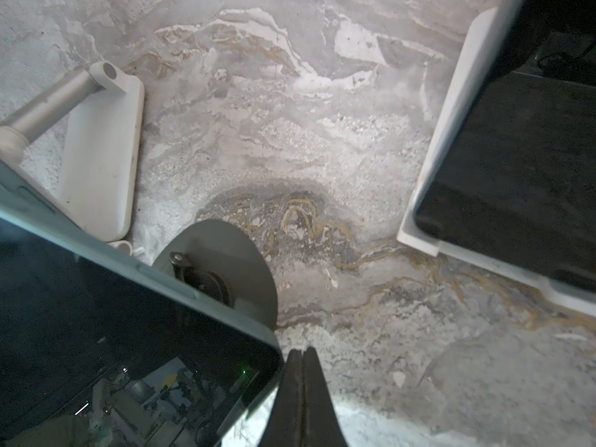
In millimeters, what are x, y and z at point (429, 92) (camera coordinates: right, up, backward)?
(66, 62, -124)

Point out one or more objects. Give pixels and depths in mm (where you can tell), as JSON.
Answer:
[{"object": "tilted phone", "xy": [96, 309]}, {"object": "round dark stand", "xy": [232, 251], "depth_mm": 141}]

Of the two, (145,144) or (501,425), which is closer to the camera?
(501,425)

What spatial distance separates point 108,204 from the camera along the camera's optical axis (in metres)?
0.162

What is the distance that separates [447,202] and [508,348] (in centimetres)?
6.8

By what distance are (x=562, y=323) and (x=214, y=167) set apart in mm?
180

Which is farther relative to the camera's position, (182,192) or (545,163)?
(182,192)

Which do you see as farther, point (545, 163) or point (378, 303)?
point (378, 303)

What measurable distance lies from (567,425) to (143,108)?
27.1 centimetres

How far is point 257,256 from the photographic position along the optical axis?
13.7cm

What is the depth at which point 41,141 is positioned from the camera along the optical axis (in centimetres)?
20.8

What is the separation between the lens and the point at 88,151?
0.175 meters

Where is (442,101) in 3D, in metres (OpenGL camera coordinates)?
(0.072, 0.057, -0.122)

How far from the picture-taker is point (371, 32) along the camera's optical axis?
138 mm

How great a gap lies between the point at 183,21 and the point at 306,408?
23.5cm

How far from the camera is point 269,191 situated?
0.465 ft

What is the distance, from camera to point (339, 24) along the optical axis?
14.5cm

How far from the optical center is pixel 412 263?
0.115 metres
